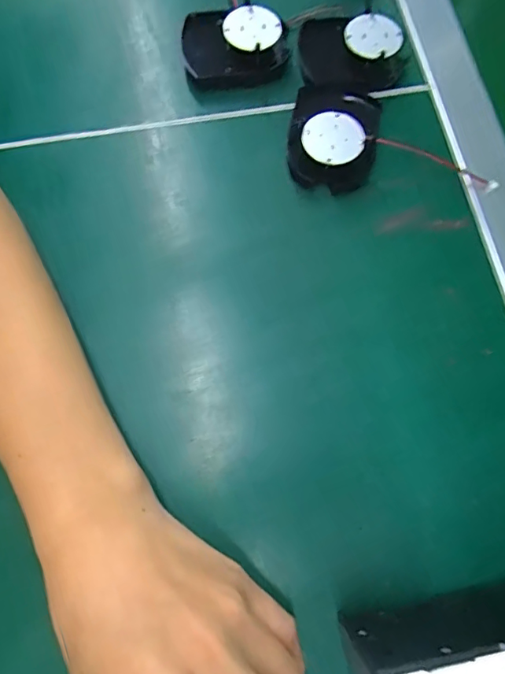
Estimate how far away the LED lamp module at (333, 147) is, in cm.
31.7
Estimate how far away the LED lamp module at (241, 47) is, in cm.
33.9
